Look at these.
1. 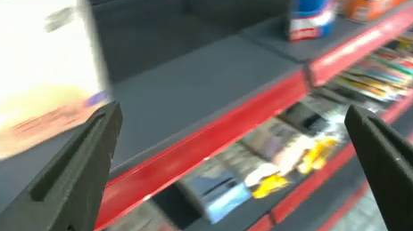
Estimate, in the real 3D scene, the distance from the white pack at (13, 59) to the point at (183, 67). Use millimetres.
224mm
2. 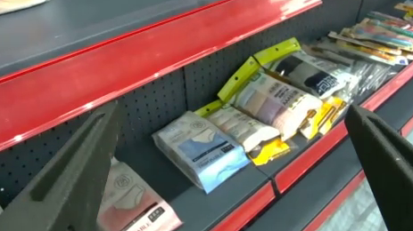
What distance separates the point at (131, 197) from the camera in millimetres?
551mm
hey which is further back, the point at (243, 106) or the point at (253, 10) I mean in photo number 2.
The point at (243, 106)
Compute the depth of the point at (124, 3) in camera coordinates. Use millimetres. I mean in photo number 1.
547mm
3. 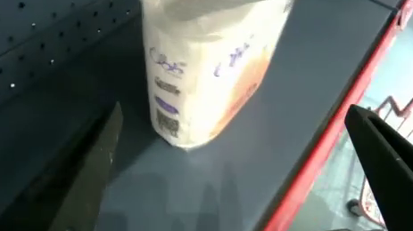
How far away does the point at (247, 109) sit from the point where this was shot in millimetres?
332mm
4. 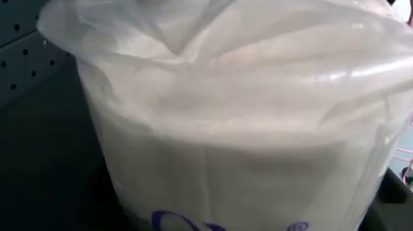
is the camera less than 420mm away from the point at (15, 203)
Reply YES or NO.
YES
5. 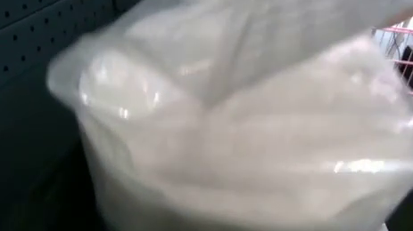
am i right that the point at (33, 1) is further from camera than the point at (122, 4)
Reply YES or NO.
NO
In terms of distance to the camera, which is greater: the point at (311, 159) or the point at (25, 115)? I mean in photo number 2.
The point at (311, 159)
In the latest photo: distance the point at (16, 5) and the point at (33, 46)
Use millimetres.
47mm
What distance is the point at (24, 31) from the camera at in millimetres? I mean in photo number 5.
333mm
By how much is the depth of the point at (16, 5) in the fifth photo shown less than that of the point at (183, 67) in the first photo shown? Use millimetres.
128mm
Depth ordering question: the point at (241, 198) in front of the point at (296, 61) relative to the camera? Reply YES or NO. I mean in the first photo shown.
NO
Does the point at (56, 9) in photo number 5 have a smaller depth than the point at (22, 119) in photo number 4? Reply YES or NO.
NO
